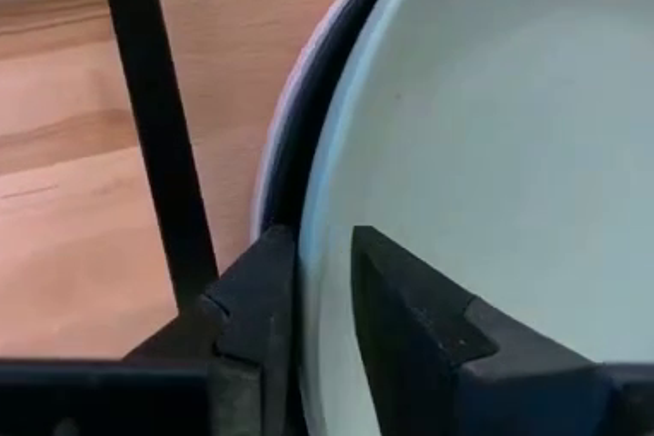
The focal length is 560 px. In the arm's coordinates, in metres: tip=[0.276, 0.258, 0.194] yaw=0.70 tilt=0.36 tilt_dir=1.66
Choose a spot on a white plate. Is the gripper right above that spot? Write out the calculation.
White plate: pixel (572, 139)
Going straight down, the gripper lands at: (219, 171)
Error right in the picture ≈ 0.074 m
Error up in the picture ≈ 0.021 m
Picture right, in the arm's axes = (cos(yaw), sin(yaw)) = (cos(0.70), sin(0.70)) = (0.765, 0.644)
Picture up, in the arm's axes = (-sin(yaw), cos(yaw)) = (-0.644, 0.765)
Move = error right * picture right + error up * picture up = 0.074 * (0.765, 0.644) + 0.021 * (-0.644, 0.765) = (0.043, 0.064) m
New position = tip + move = (0.276, 0.258) + (0.043, 0.064) = (0.319, 0.322) m
Length of the move = sqrt(0.043^2 + 0.064^2) = 0.077 m
Lined up (within 0.02 m)? 0.077 >= 0.02, so no
